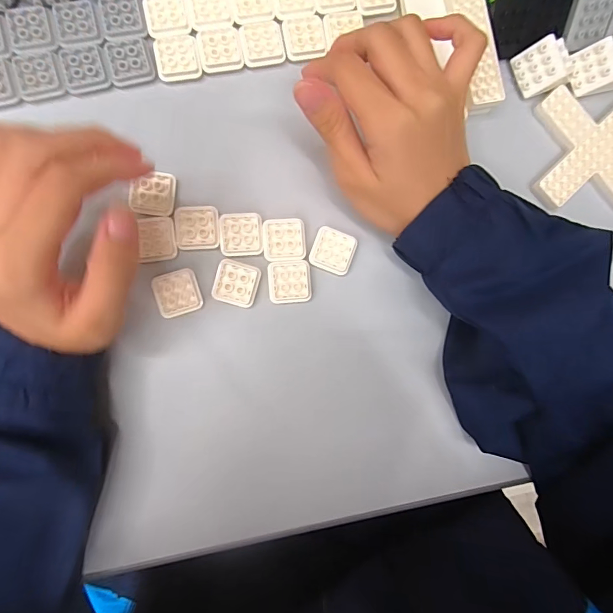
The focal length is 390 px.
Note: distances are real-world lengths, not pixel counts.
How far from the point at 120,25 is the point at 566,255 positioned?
0.305 metres

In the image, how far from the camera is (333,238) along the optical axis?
0.845ft

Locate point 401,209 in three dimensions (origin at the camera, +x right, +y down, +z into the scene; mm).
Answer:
(55, -56, 223)

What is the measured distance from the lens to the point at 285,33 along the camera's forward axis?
255 millimetres

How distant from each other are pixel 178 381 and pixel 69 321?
0.090 metres

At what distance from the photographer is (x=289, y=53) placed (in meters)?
0.258

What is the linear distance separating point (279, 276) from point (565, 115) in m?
0.235

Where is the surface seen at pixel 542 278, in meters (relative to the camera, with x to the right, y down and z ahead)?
(0.128, -0.015, 0.209)

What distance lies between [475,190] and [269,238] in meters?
0.127

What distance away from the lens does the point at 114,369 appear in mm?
249

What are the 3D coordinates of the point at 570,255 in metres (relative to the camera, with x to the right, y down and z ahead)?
(0.145, -0.028, 0.212)

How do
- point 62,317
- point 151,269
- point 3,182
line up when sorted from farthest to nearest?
point 151,269 > point 62,317 > point 3,182

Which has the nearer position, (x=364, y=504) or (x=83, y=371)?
(x=83, y=371)

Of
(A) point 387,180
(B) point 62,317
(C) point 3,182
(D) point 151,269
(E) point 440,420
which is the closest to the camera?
(C) point 3,182

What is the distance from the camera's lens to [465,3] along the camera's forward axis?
259mm

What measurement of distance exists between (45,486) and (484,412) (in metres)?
0.258

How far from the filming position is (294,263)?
0.256 metres

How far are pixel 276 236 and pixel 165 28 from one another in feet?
0.499

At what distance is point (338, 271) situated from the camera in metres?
0.259

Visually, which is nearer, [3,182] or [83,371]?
[3,182]

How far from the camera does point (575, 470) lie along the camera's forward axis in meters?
0.252

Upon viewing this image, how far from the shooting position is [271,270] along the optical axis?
255 millimetres

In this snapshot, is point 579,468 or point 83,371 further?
point 579,468
